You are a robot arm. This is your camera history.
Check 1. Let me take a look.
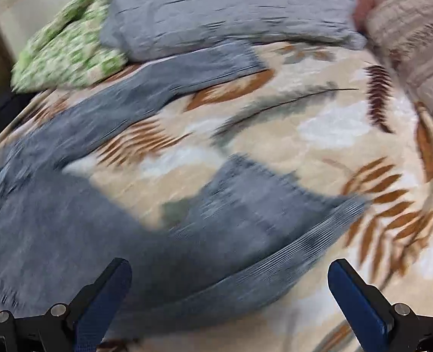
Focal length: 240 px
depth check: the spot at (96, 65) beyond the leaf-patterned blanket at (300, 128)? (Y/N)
Y.
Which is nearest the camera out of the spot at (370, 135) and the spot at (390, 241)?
The spot at (390, 241).
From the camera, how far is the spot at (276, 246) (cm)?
Roughly 19.3 centimetres.
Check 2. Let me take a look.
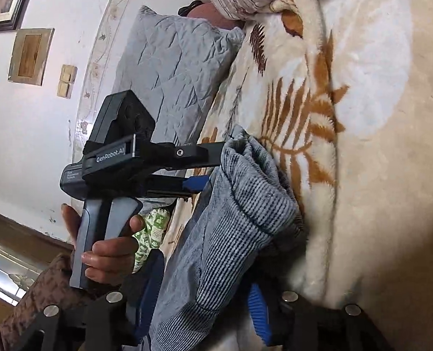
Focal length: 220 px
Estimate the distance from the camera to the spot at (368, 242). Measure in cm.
Roughly 6.5 centimetres.
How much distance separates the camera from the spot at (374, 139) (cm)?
Roughly 7.2 centimetres.
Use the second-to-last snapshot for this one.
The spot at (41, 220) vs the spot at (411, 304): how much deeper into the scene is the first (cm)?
Roughly 11.2 centimetres.
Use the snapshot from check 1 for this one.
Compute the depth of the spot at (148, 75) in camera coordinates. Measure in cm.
Roughly 40.7 centimetres.
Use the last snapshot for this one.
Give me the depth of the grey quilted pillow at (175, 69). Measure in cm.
Roughly 54.4 centimetres.
